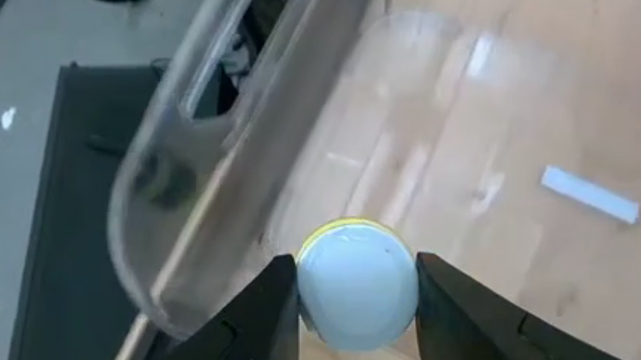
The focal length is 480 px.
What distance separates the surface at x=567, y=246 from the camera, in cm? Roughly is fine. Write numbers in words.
Twenty centimetres
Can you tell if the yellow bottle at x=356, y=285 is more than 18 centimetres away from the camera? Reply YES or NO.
NO
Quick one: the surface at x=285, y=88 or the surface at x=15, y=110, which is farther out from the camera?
The surface at x=15, y=110
